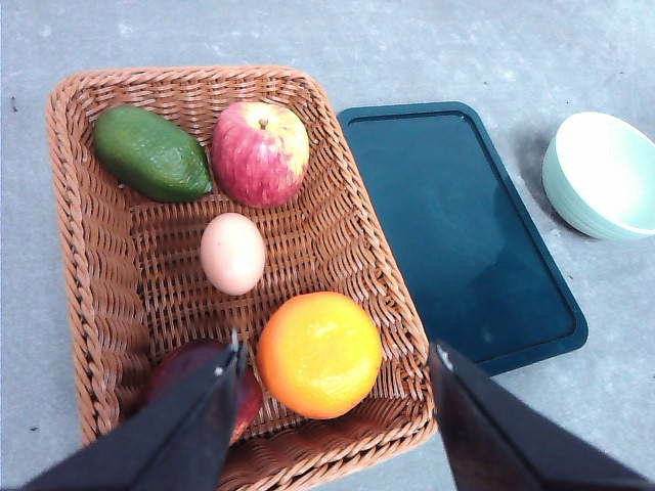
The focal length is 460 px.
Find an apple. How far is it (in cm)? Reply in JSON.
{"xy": [260, 143], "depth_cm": 31.4}
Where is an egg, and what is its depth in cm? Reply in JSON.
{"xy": [232, 251], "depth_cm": 30.5}
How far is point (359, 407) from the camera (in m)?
0.312
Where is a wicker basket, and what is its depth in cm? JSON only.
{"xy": [141, 299], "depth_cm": 31.9}
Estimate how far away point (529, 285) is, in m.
0.418
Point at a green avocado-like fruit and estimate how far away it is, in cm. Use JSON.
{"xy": [146, 150], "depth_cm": 31.1}
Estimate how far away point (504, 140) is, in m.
0.502
